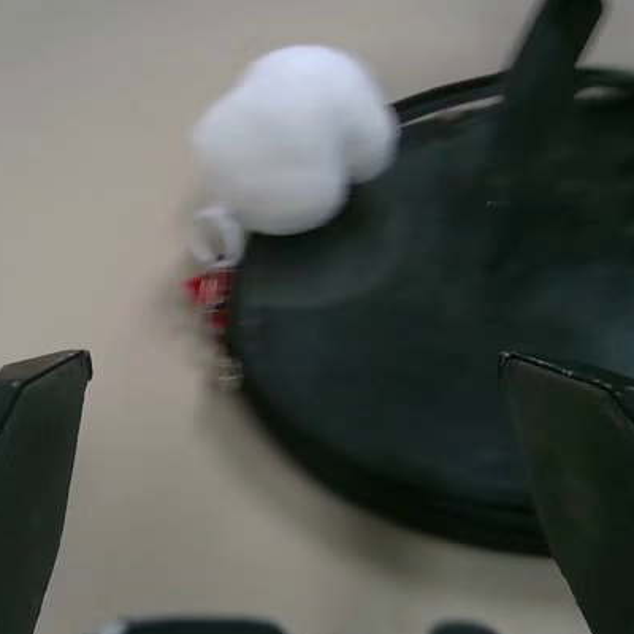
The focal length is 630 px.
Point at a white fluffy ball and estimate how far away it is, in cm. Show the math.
Position in the image: (294, 137)
Opposite edges: (223, 207), (365, 70)
Apparent size = sqrt((365 - 223)^2 + (207 - 70)^2) = 197 px
Physical size ≈ 6.3 cm
Distance = focal length * physical size / apparent size = 630 * 6.3 / 197 = 20.1 cm
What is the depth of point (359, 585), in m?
0.145
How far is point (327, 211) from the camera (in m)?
0.208
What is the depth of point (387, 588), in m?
0.143
